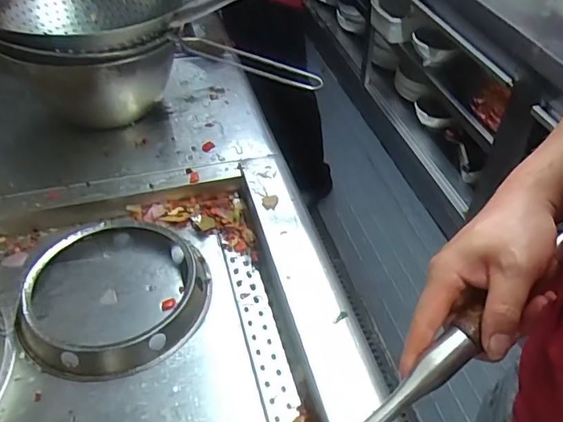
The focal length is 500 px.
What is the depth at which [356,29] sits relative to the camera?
8.937 feet

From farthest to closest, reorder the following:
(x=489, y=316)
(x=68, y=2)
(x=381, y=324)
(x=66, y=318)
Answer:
(x=381, y=324) → (x=68, y=2) → (x=66, y=318) → (x=489, y=316)

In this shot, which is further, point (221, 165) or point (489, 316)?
point (221, 165)

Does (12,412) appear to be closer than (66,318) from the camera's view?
Yes

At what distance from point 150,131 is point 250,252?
31.2cm

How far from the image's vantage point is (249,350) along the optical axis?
0.638 meters

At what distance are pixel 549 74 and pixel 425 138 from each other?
2.345ft

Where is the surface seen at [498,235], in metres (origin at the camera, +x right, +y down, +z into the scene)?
(0.152, 0.017, 0.343)

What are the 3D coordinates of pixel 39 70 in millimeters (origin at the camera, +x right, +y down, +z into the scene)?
(-358, -209, 767)

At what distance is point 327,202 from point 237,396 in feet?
4.233

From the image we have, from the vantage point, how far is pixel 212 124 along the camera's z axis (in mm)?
904

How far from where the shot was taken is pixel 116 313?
67.4 cm

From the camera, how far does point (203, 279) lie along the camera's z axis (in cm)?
70.9

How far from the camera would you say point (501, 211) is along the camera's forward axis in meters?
0.355

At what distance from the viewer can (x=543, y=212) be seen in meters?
0.347

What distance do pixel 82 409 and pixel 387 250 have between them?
1332 mm

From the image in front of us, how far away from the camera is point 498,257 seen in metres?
0.336

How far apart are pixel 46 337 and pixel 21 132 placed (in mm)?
472

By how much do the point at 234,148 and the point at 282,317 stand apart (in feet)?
1.035

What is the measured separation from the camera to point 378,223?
1.833m

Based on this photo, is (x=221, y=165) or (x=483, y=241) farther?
(x=221, y=165)

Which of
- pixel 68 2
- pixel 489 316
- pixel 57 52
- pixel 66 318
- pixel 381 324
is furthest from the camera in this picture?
pixel 381 324

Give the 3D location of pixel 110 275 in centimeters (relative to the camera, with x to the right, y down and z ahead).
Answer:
(-23.9, 9.1, 72.0)
